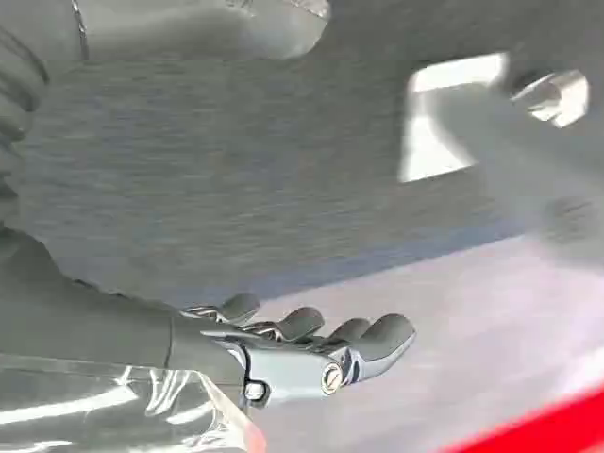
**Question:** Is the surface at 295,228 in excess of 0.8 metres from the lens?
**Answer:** yes

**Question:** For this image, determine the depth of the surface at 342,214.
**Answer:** It's roughly 1.24 metres from the lens.

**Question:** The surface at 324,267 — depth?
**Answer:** That's 1.31 metres.

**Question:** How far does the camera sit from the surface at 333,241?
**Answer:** 1.27 metres.

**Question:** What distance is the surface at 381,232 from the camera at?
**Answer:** I'd estimate 1.33 metres.

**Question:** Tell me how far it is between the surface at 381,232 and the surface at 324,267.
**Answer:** ~0.22 metres

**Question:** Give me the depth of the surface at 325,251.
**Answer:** Roughly 1.28 metres from the viewpoint.

